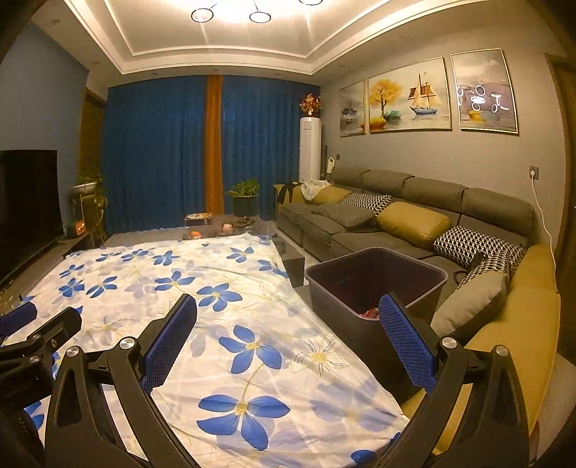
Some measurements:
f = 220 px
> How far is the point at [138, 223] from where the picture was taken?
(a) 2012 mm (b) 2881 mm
(b)
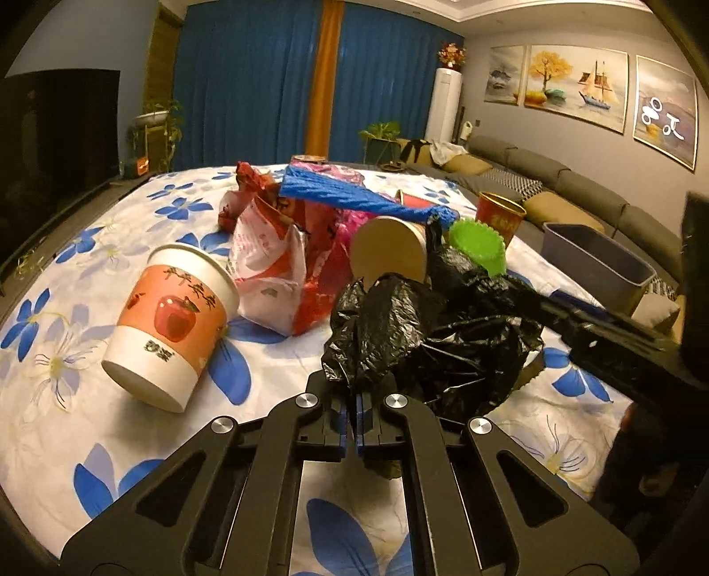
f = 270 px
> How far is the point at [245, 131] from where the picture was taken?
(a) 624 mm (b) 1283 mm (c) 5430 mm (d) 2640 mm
(d)
